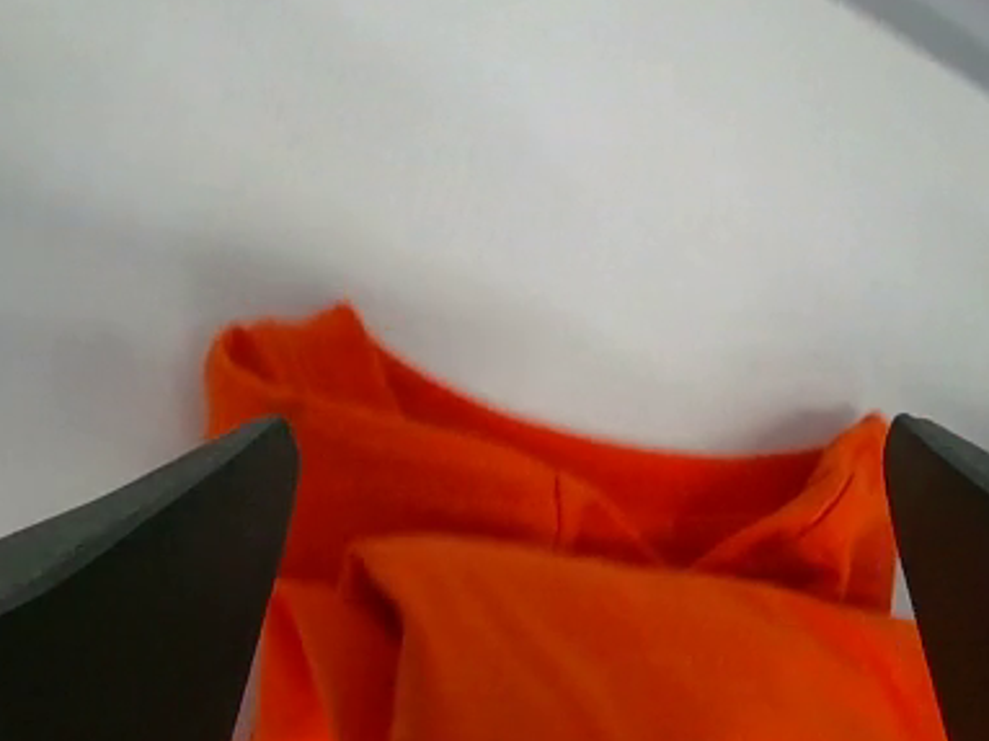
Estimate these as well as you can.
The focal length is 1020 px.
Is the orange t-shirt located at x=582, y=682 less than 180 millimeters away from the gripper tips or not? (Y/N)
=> Y
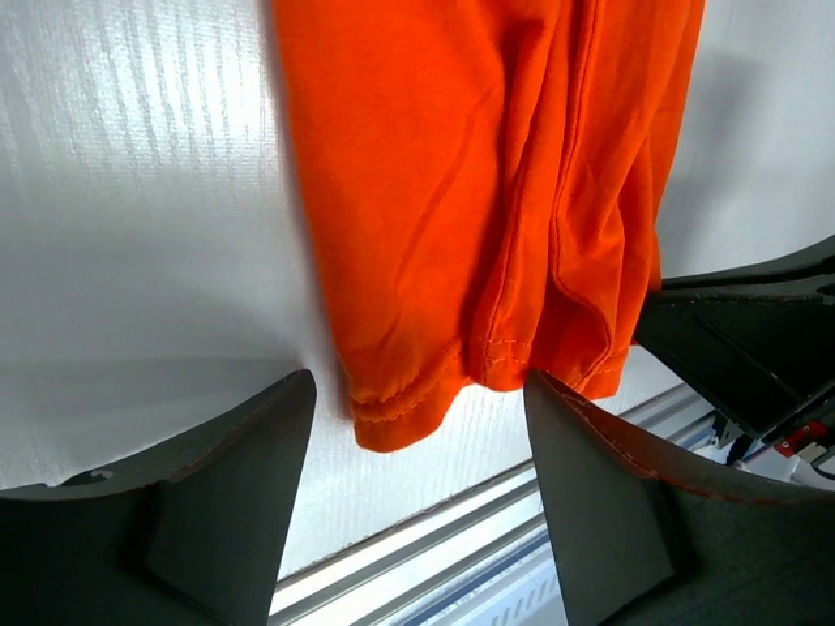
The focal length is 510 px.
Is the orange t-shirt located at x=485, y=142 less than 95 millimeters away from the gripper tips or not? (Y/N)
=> Y
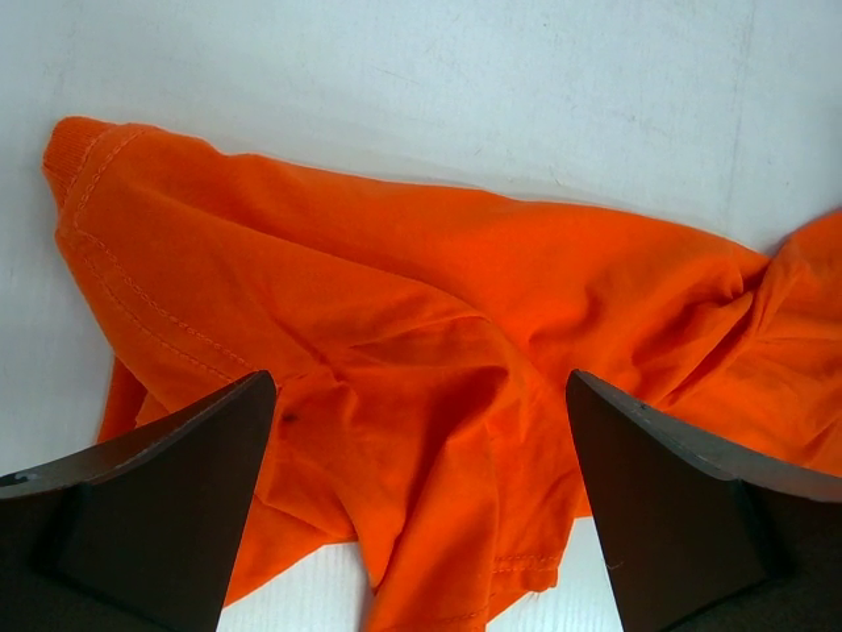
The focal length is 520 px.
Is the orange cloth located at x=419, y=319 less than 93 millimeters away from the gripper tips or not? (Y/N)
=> Y
